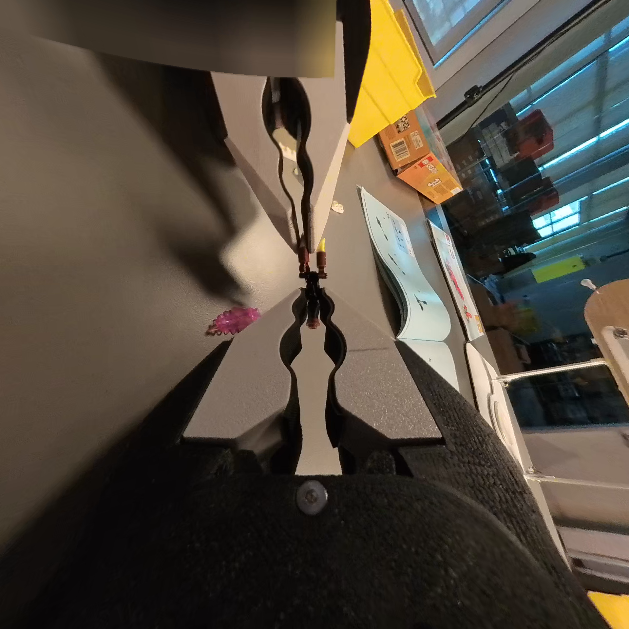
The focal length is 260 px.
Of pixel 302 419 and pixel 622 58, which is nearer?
pixel 302 419

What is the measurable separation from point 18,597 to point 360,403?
10.1 cm

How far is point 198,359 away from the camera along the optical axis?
0.391 ft

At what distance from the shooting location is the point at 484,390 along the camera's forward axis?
1.331ft

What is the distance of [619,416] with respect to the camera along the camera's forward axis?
2.841 meters

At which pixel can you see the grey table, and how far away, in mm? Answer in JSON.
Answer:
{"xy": [102, 272], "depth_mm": 104}

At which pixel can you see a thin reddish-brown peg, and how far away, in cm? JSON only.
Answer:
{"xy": [304, 257], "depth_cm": 14.4}

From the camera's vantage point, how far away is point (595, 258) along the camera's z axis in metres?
4.287

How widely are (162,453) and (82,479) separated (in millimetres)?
47

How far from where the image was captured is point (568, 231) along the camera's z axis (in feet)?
15.194

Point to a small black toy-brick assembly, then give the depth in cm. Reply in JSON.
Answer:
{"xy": [311, 289], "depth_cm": 14.1}

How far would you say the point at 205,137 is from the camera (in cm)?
16.7

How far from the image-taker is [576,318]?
12.534ft

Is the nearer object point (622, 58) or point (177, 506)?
point (177, 506)

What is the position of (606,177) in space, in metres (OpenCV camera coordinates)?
(4.797, -2.254, 4.339)

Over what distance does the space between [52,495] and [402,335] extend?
0.828ft

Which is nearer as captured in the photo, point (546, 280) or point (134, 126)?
point (134, 126)

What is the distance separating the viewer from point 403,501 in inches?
1.94

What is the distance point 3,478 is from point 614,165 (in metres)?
6.926

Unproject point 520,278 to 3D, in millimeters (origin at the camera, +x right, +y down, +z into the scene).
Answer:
(3636, -638, 4653)
